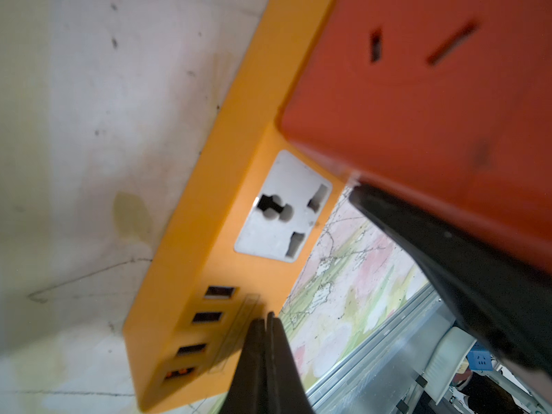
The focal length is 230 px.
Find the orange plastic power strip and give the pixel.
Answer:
(188, 250)

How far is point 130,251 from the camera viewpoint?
0.274ft

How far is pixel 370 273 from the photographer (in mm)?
237

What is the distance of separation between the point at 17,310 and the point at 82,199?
0.039 metres

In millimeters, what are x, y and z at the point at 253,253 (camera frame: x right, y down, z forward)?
(-8, 15, 78)

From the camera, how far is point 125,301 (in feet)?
0.293

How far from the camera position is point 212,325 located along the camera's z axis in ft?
0.257

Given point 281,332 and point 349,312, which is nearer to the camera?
point 281,332

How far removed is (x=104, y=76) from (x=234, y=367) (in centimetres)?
10.5

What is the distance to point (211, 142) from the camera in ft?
0.271

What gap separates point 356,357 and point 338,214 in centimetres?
24.0

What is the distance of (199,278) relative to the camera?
6.9 centimetres

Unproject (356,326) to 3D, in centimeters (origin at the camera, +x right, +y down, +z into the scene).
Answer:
(9.0, 12.6, 26.9)

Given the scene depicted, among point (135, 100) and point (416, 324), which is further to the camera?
point (416, 324)

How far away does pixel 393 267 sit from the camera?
0.896ft

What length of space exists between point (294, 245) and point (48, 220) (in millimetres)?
79

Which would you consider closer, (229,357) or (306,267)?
(229,357)

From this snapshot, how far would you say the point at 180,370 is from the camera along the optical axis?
80 millimetres
